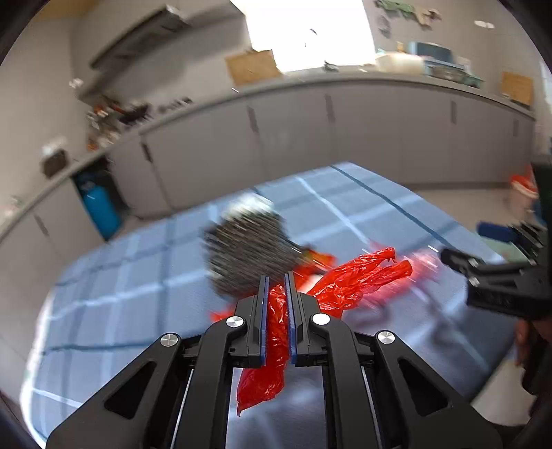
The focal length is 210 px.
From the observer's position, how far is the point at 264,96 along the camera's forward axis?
39.77 inches

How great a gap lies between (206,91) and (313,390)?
1951 millimetres

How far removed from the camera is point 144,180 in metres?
1.424

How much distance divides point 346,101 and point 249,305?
119.6 cm

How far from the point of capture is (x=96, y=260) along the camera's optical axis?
39.5 cm

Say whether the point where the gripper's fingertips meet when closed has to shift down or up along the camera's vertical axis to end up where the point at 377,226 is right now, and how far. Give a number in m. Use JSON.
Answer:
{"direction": "up", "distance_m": 0.035}

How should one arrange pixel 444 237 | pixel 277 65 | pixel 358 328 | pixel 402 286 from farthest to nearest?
pixel 277 65
pixel 444 237
pixel 402 286
pixel 358 328

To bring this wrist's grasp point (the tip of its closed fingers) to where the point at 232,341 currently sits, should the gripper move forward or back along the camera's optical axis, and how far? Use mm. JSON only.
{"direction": "back", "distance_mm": 64}

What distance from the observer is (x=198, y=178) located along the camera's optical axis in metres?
1.368

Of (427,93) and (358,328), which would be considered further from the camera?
(427,93)

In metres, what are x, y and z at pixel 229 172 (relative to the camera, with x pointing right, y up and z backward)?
(-0.284, 0.349, -1.323)

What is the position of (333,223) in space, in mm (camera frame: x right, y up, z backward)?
(99, 6, -343)

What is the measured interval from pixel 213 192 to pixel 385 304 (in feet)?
4.518

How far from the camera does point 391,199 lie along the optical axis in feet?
1.195

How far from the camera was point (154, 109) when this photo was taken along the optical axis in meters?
1.586

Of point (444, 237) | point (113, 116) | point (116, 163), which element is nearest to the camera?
point (444, 237)

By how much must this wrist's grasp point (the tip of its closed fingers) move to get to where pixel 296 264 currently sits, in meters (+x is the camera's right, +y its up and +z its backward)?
(0.026, -0.008, -0.110)

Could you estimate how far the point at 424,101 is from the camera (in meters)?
0.839

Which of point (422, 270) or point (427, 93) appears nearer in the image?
point (422, 270)

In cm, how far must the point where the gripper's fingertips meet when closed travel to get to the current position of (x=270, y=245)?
11.9

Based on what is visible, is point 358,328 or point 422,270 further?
point 422,270

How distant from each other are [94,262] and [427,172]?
1695 millimetres

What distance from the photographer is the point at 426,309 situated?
0.593 ft

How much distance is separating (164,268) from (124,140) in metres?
1.483

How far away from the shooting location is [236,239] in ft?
0.809

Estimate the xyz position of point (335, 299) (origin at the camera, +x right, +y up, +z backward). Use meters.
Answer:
(0.039, -0.045, -0.124)

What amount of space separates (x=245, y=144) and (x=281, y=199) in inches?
35.12
